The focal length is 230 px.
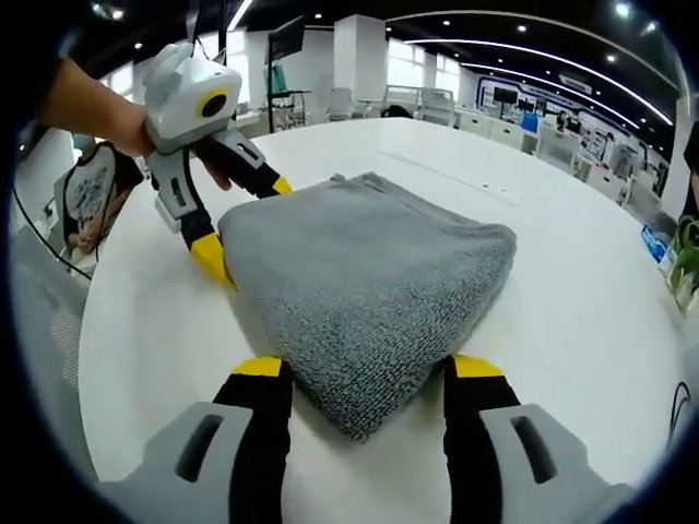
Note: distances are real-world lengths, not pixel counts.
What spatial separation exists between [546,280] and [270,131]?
6.865 ft

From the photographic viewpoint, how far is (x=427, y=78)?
4.55 meters

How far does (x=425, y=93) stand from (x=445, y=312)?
3182 millimetres

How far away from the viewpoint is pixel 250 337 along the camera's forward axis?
0.14 metres

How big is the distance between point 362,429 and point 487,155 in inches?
25.58

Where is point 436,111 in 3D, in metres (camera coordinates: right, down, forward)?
(0.929, -1.807, 2.351)

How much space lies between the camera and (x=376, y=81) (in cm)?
361.2

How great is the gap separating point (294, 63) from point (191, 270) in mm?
4974

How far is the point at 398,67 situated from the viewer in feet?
13.35

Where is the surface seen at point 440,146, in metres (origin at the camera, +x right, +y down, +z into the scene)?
(0.207, -0.289, 0.530)

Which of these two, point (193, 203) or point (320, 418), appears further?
point (193, 203)

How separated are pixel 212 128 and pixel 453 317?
0.776 ft

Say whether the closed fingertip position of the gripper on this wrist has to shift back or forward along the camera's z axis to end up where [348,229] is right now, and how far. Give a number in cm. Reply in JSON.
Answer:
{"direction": "forward", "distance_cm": 4.6}

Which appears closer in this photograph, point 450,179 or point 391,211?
point 391,211

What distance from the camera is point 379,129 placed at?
0.69 meters

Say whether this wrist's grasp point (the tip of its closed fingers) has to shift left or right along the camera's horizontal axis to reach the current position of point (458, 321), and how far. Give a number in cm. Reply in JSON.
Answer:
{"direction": "right", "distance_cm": 3.8}

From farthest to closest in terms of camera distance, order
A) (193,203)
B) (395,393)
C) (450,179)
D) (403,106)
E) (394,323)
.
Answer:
(403,106) > (450,179) > (193,203) > (394,323) > (395,393)

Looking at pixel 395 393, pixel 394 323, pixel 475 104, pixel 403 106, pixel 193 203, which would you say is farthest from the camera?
pixel 475 104

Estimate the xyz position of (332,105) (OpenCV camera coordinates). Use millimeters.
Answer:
(-441, -2345, 2992)

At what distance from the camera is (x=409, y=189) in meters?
0.30

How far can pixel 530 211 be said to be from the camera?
27.9 cm

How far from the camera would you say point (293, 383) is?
4.36 inches

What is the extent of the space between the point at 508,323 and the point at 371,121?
0.93 m

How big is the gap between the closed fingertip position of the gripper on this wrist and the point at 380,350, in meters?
0.03

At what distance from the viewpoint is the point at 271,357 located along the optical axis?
0.325 ft

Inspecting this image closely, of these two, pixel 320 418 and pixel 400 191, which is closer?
pixel 320 418

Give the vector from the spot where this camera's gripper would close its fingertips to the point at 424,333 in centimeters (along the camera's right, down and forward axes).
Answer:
(1.8, -2.0, -2.5)
